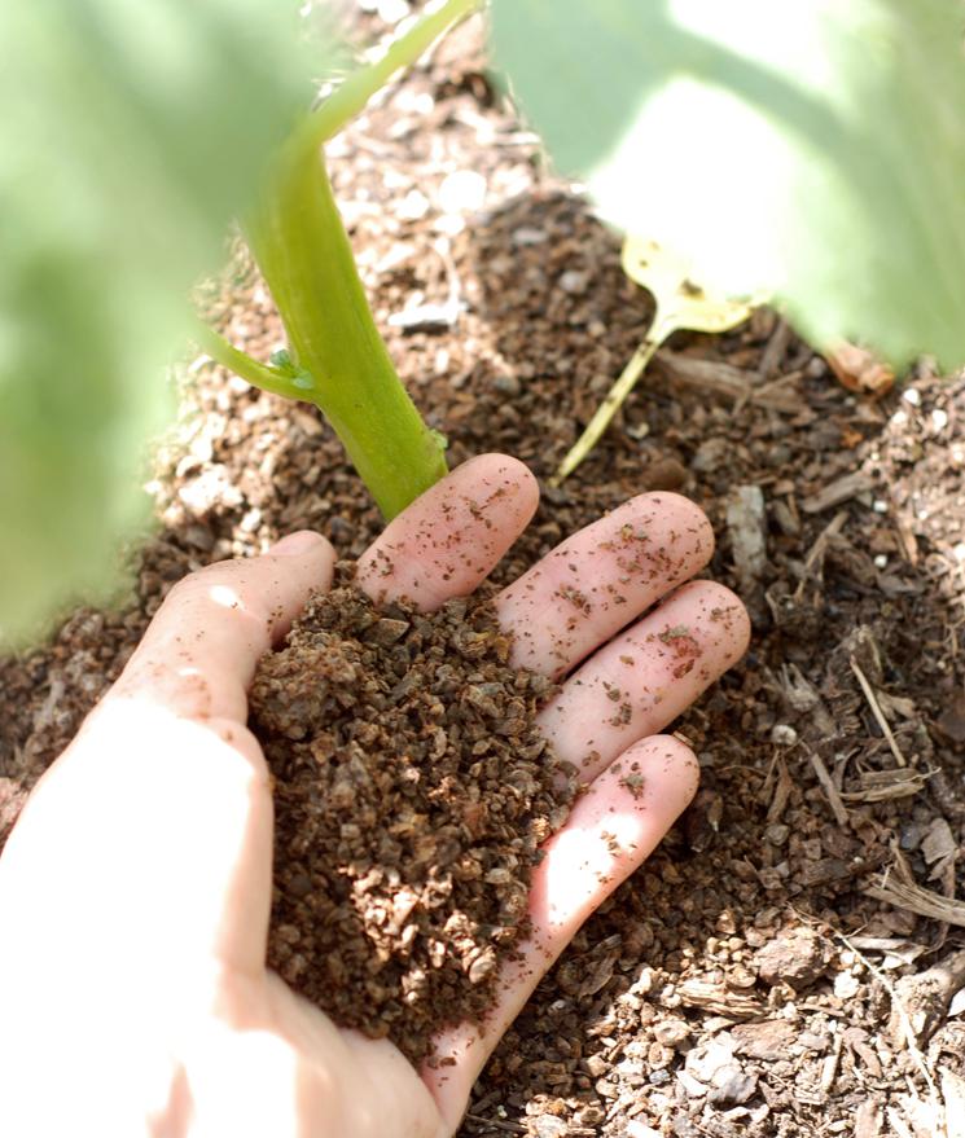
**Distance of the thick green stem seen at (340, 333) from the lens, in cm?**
36.9 centimetres.

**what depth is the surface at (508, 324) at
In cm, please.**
48.7 centimetres.

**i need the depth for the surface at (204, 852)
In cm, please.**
35.2 centimetres.

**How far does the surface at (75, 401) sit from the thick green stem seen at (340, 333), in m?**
0.098 metres.

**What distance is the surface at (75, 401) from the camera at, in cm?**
27.8 centimetres.

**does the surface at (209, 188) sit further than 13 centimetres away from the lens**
Yes.

